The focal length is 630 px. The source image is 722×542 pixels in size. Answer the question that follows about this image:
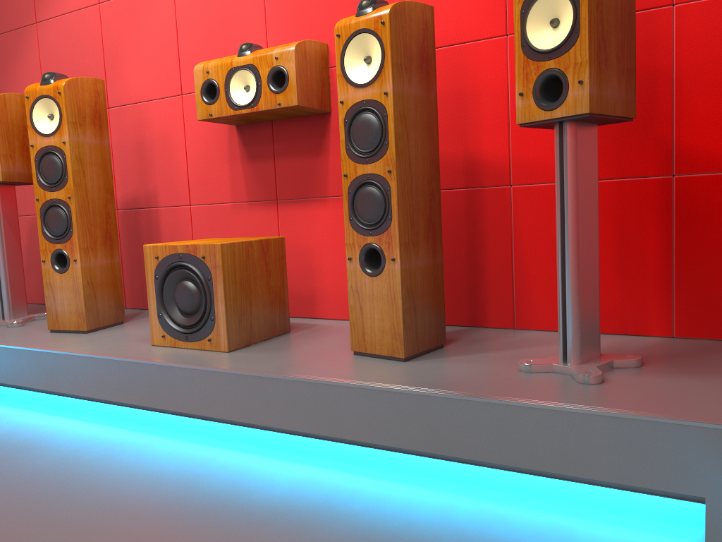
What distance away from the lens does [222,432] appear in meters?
2.03

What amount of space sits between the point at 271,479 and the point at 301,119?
1.46 meters

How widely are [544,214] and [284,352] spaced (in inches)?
38.5

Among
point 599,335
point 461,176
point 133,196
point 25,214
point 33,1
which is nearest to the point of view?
point 599,335

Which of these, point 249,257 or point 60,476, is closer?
point 60,476

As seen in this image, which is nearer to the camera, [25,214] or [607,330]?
[607,330]

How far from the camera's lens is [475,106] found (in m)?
2.17

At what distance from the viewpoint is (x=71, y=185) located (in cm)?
247

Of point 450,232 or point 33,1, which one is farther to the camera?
point 33,1

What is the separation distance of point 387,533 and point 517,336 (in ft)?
3.07

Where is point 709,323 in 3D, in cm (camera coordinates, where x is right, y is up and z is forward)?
(106, -16, 189)

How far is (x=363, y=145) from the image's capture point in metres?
1.81

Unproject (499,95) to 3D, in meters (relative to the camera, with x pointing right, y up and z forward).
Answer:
(0.47, 0.60, 2.13)

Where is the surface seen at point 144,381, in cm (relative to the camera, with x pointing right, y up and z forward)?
(-69, -35, 200)

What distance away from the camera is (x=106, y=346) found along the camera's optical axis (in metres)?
2.26

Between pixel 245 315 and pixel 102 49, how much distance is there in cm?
178

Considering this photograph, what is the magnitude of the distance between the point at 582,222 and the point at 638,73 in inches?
25.7

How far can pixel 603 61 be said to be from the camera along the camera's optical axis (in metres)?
1.48

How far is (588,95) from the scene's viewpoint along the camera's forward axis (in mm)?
1449

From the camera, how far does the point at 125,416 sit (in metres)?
2.24

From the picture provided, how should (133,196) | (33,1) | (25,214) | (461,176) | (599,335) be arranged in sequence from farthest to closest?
(25,214)
(33,1)
(133,196)
(461,176)
(599,335)

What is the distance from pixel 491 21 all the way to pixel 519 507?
155cm

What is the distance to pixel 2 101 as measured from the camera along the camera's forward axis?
2744mm
